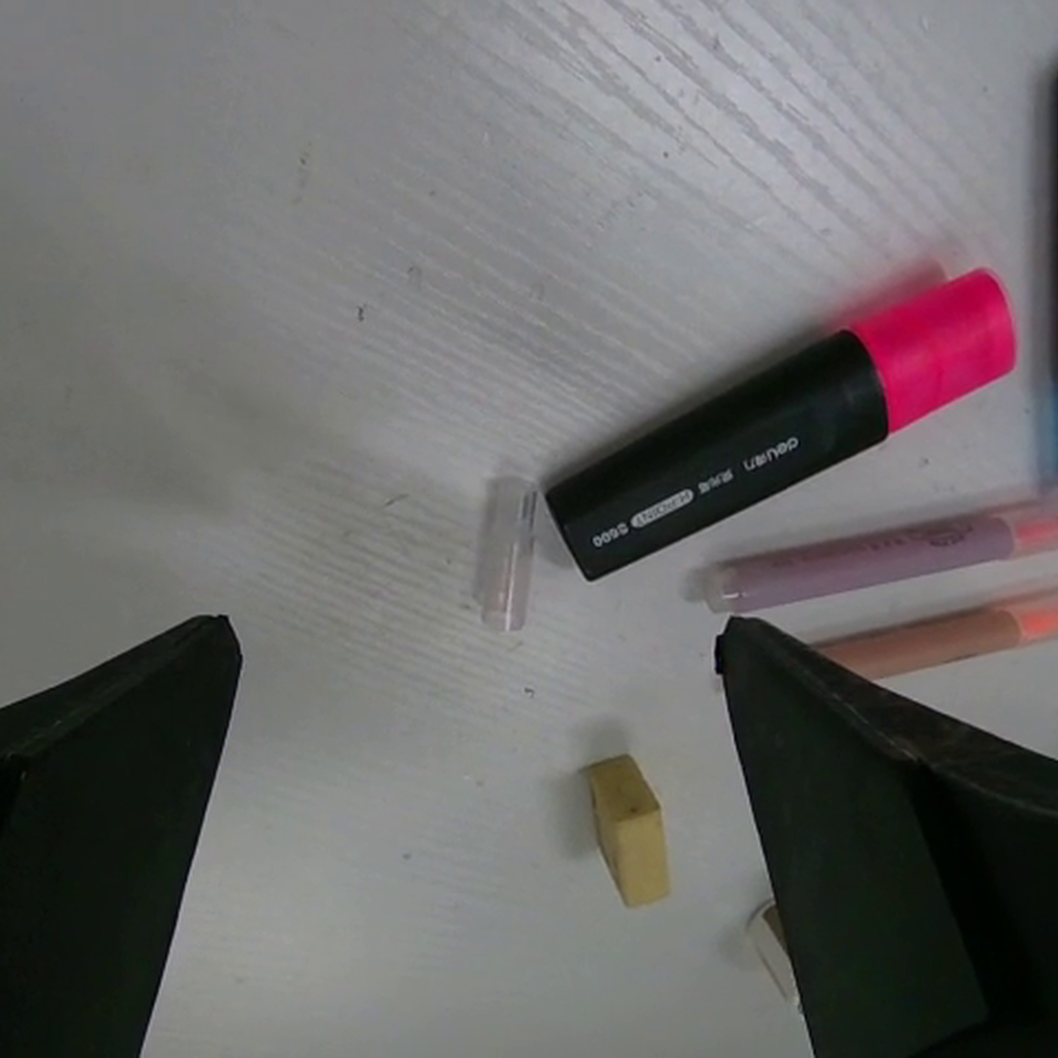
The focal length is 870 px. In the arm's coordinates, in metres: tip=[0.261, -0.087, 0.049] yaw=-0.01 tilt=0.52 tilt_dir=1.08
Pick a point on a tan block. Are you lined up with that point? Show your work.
Tan block: pixel (624, 803)
Spot straight below the gripper: (434, 539)
Offset right in the picture ≈ 0.043 m
Offset up in the picture ≈ -0.073 m
Picture right, in the arm's axes = (cos(yaw), sin(yaw)) = (cos(-0.01), sin(-0.01)) = (1.000, -0.010)
Picture up, in the arm's axes = (-sin(yaw), cos(yaw)) = (0.010, 1.000)
Move = offset right · picture right + offset up · picture up = 0.043 · (1.000, -0.010) + (-0.073) · (0.010, 1.000) = (0.042, -0.073) m
New position = tip + move = (0.261, -0.087) + (0.042, -0.073) = (0.303, -0.160) m
Length of the move = √(0.042² + (-0.073)²) = 0.084 m
Lined up (within 0.02 m)? 0.084 ≥ 0.02, so no
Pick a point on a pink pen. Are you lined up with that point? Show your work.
Pink pen: pixel (836, 567)
Spot straight below the gripper: (434, 539)
Offset right in the picture ≈ 0.096 m
Offset up in the picture ≈ -0.016 m
Picture right, in the arm's axes = (cos(yaw), sin(yaw)) = (cos(-0.01), sin(-0.01)) = (1.000, -0.010)
Picture up, in the arm's axes = (-sin(yaw), cos(yaw)) = (0.010, 1.000)
Move = offset right · picture right + offset up · picture up = 0.096 · (1.000, -0.010) + (-0.016) · (0.010, 1.000) = (0.096, -0.017) m
New position = tip + move = (0.261, -0.087) + (0.096, -0.017) = (0.357, -0.104) m
Length of the move = √(0.096² + (-0.017)²) = 0.097 m
Lined up (within 0.02 m)? 0.097 ≥ 0.02, so no
